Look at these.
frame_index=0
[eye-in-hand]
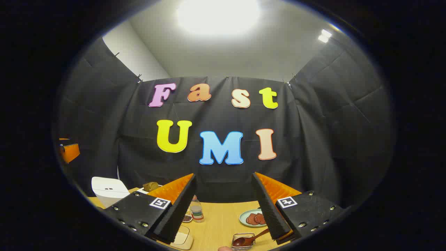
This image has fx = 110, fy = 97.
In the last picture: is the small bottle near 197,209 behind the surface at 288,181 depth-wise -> No.
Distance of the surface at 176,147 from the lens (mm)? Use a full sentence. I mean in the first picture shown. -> The distance between the camera and the surface at 176,147 comes out to 847 millimetres.
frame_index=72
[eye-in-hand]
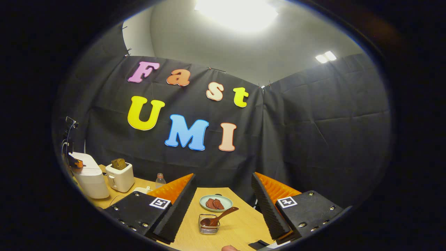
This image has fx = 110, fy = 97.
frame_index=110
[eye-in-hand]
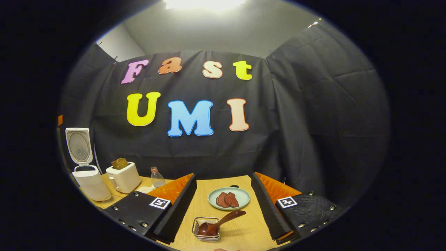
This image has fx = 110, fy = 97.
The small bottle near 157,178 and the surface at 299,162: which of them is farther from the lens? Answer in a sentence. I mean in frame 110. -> Of the small bottle near 157,178 and the surface at 299,162, the camera is farther from the surface at 299,162.
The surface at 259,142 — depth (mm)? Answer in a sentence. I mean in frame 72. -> Judging by eye, the surface at 259,142 is 1150 millimetres from the camera.
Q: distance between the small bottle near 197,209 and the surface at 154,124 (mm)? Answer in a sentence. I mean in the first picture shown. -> The direct distance between the small bottle near 197,209 and the surface at 154,124 works out to 852 millimetres.
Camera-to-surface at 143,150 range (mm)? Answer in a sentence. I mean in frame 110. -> The z-distance from the camera to the surface at 143,150 is 701 millimetres.
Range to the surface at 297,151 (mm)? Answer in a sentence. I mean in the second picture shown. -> The z-distance from the camera to the surface at 297,151 is 792 millimetres.
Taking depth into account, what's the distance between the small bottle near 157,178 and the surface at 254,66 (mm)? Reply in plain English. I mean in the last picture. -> Straight-line distance, the small bottle near 157,178 to the surface at 254,66: 1344 millimetres.
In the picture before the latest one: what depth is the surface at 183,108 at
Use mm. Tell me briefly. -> The depth of the surface at 183,108 is 936 millimetres.
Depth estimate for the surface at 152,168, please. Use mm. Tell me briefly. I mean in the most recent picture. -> The depth at the surface at 152,168 is 369 millimetres.
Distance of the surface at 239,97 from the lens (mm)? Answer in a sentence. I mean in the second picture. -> Along the camera's viewing axis, the surface at 239,97 is 1230 millimetres out.
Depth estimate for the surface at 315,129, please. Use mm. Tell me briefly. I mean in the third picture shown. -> The depth at the surface at 315,129 is 604 millimetres.
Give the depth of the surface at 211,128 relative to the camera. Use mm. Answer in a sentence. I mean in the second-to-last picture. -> In camera coordinates, the surface at 211,128 has a depth of 1013 millimetres.
